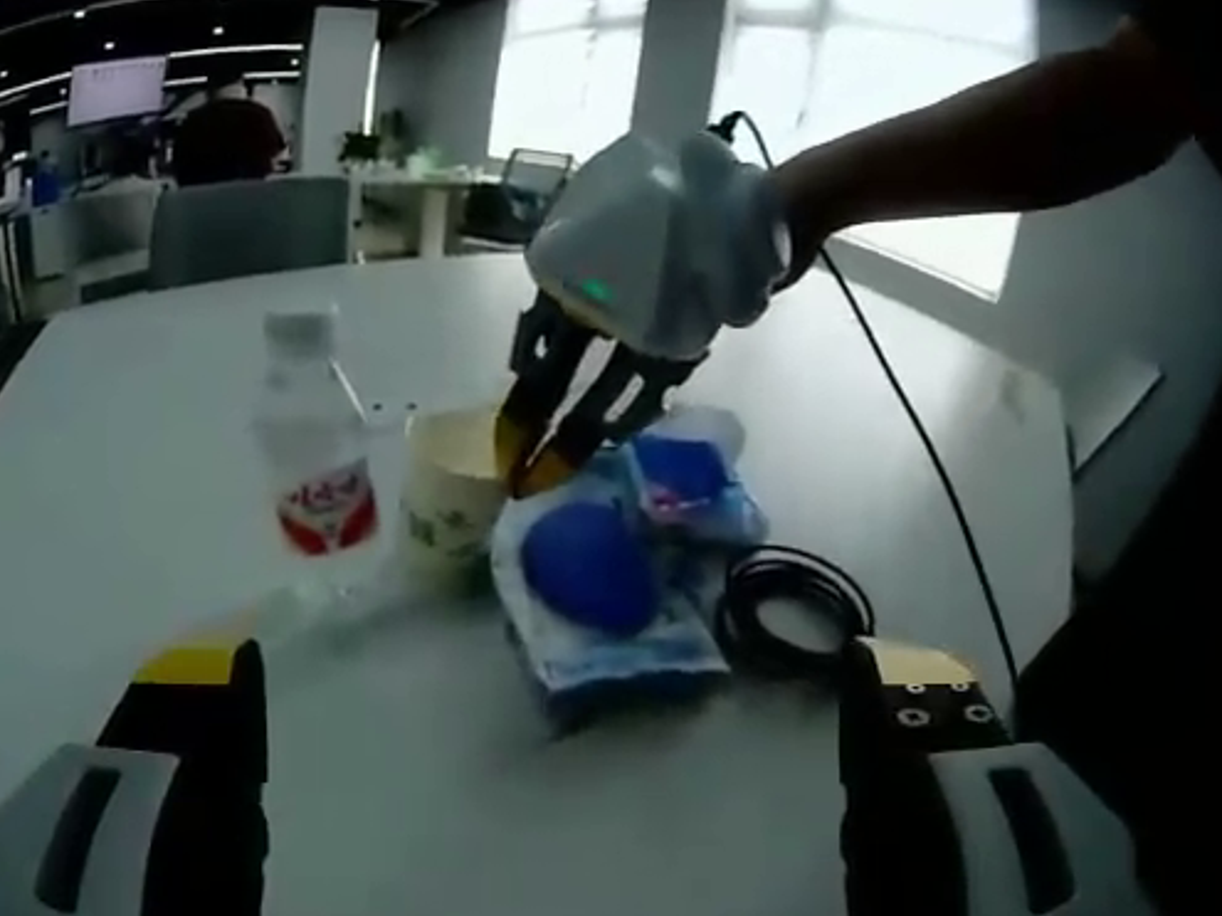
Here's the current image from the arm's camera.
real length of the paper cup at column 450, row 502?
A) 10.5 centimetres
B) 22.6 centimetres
A)
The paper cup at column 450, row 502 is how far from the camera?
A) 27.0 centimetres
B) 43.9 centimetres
A)
